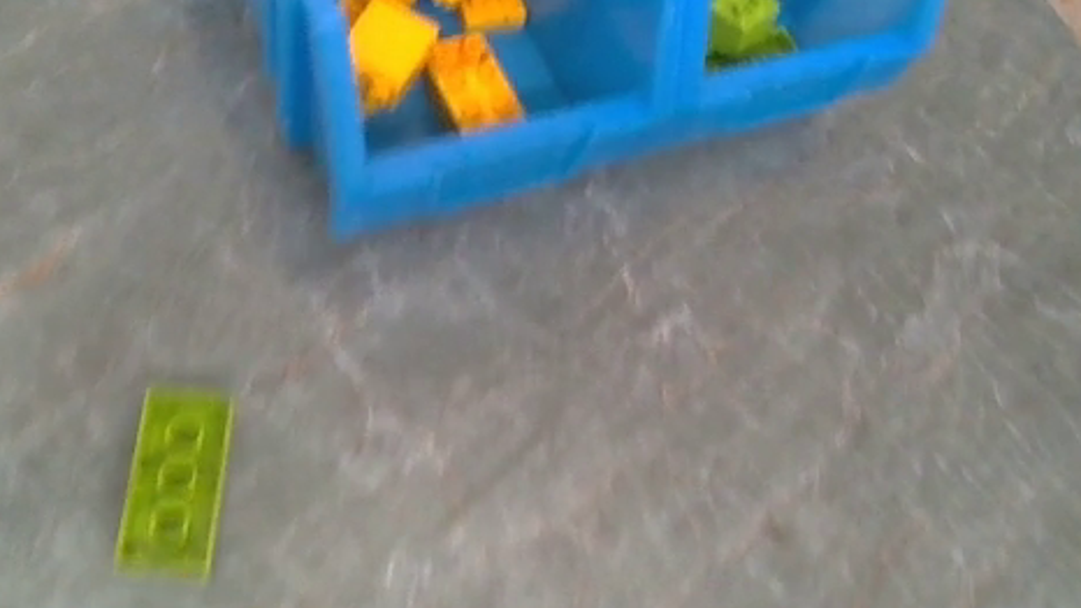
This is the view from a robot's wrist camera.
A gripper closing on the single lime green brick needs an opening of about 0.032 meters.
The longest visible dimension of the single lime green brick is 0.067 meters.
